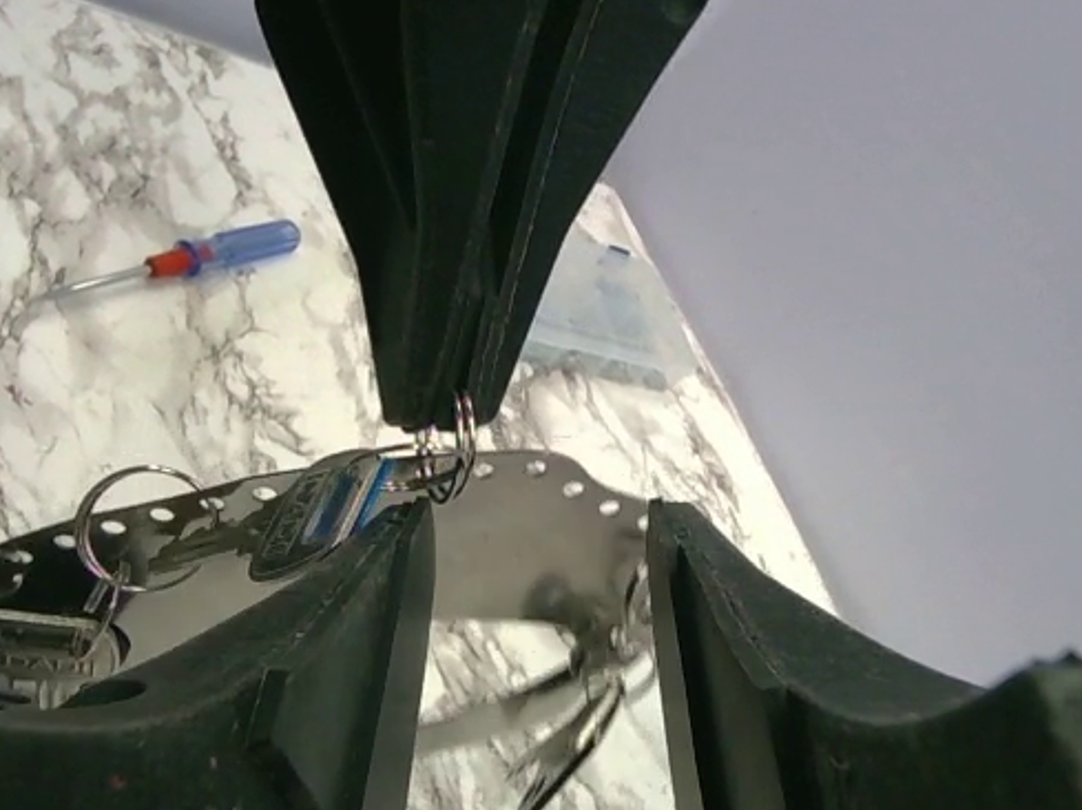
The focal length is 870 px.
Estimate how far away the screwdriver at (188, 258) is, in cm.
56.8
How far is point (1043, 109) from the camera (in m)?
0.70
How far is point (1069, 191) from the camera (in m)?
0.68
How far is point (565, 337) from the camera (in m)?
0.70
